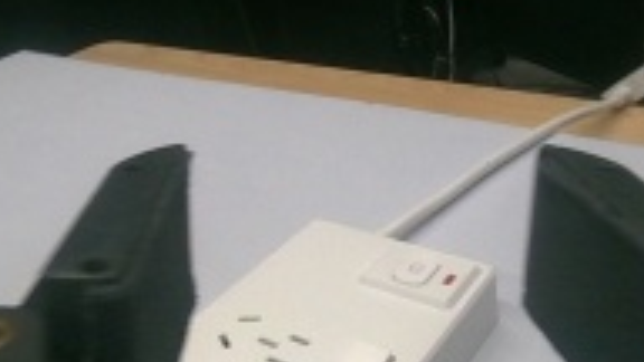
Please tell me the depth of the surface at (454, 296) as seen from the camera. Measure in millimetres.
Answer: Around 270 mm
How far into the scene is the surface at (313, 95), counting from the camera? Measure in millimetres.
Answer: Around 520 mm
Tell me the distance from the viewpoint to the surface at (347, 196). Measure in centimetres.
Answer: Around 39.2 cm
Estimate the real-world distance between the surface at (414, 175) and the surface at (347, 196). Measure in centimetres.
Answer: Around 4.1 cm
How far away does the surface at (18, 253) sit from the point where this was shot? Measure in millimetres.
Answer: Around 370 mm
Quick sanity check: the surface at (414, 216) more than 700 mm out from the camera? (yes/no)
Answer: No
